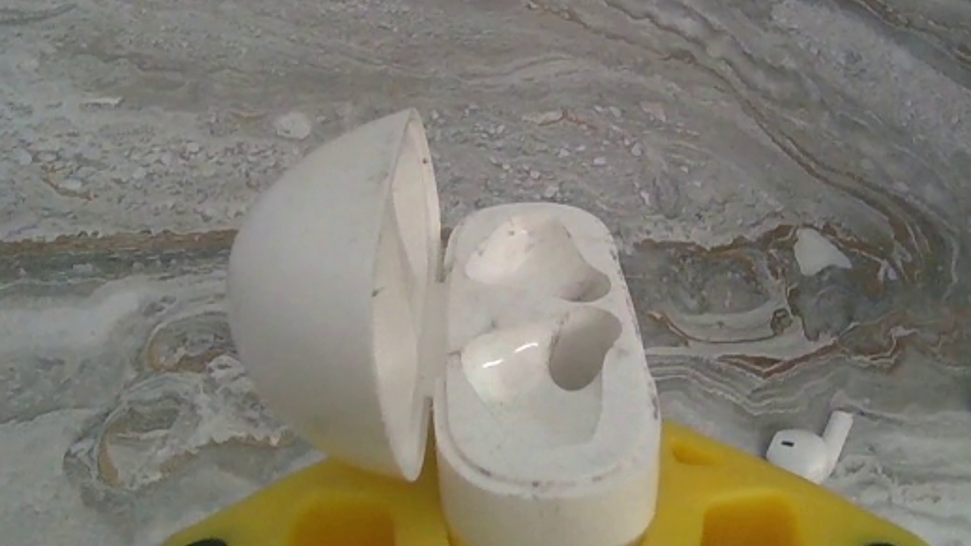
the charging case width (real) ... 0.05m
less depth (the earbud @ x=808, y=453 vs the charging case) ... the charging case
